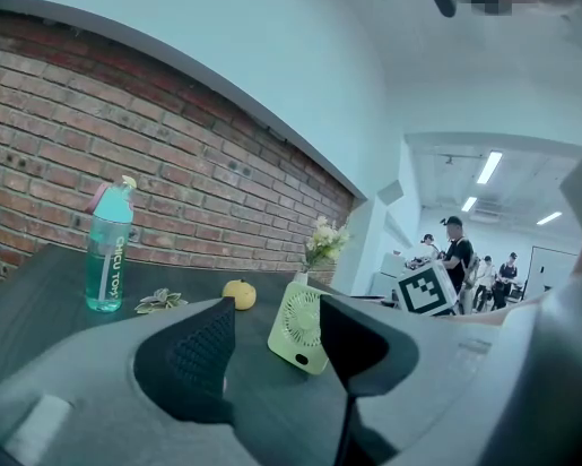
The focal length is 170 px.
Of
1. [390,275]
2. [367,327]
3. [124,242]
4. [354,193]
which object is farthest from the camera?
[390,275]

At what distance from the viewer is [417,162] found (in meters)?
2.98

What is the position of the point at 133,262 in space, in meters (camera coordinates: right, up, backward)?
(-0.527, -0.116, -0.451)

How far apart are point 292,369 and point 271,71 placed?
94.6 cm

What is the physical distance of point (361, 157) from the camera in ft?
3.74

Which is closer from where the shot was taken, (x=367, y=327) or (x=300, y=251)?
(x=367, y=327)

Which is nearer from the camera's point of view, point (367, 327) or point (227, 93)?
point (367, 327)

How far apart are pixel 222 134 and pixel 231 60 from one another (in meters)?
0.28

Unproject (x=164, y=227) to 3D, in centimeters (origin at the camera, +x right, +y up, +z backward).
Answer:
(-44.8, 0.9, -52.1)

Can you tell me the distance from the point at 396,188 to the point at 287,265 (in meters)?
1.14

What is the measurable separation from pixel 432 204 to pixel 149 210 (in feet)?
22.43

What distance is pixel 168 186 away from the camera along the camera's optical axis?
49.8cm

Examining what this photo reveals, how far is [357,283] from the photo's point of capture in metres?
1.43

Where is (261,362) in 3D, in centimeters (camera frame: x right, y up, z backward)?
(-5.6, -26.6, -30.7)

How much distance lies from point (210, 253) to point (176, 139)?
463 mm

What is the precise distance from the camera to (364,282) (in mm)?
1545

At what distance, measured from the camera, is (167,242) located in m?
0.54

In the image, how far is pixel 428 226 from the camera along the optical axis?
190.30 inches

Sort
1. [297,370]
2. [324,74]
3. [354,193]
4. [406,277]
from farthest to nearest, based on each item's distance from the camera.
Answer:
1. [354,193]
2. [324,74]
3. [297,370]
4. [406,277]

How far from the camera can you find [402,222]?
2.73m

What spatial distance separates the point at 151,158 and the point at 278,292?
2.258ft

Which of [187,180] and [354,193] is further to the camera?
[354,193]

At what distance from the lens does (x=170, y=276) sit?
1.616ft
